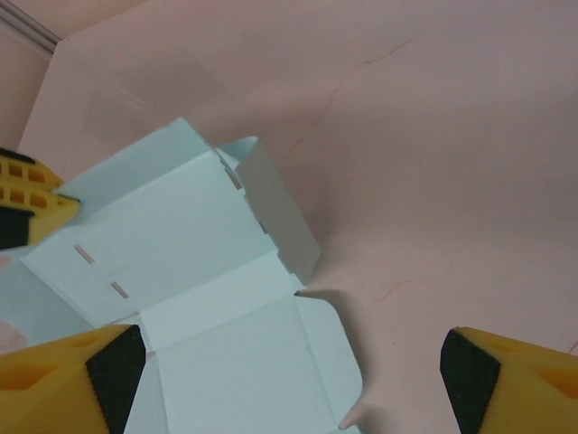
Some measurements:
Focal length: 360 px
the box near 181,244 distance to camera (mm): 294
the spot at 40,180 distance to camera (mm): 244
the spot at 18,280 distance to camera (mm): 289
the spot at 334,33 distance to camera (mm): 368
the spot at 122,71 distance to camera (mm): 552
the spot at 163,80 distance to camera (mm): 490
